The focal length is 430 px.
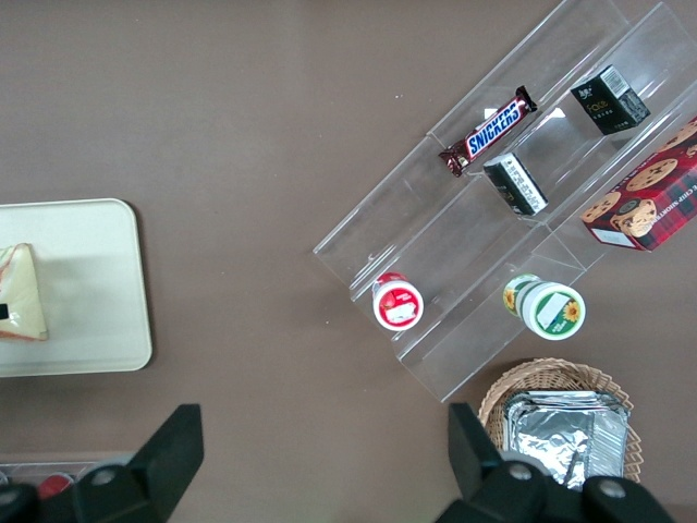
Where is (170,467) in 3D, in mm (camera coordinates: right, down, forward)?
(-49, 56, 116)

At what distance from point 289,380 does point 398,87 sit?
44.0cm

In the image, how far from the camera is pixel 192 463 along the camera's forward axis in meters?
0.131

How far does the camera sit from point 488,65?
1.870 ft

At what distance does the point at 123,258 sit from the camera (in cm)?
60.9

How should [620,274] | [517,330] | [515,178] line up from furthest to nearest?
[620,274], [517,330], [515,178]

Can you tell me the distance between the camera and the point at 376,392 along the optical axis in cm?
63.9

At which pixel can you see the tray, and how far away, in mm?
(97, 284), 616 mm

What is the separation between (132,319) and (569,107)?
26.15 inches

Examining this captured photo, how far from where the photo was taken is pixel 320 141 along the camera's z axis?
0.586 m

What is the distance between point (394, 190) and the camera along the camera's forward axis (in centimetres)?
59.3

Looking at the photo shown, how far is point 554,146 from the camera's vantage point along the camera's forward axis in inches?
22.95

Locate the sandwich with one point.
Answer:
(22, 291)

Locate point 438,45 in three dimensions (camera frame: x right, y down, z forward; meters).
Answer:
(0.109, -0.278, 0.567)

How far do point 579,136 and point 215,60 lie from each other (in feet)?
1.620

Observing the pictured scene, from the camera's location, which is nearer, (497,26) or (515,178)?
(515,178)

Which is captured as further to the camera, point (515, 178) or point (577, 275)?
point (577, 275)

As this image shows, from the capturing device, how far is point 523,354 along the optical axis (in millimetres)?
638

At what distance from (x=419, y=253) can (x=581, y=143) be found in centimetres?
25.9
